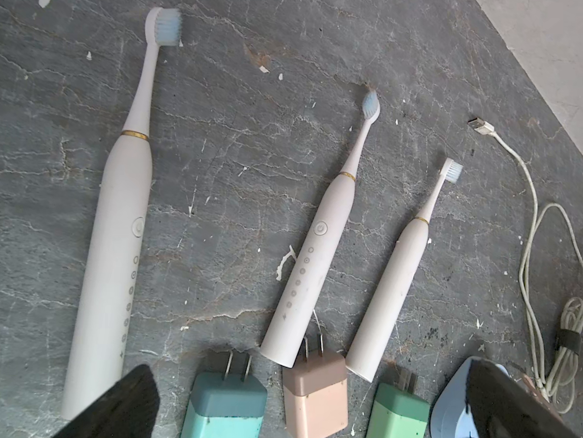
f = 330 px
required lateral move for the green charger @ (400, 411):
right
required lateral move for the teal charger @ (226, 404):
left
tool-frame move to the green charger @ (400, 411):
right by 6.7 cm, down by 16.0 cm, forward by 9.4 cm
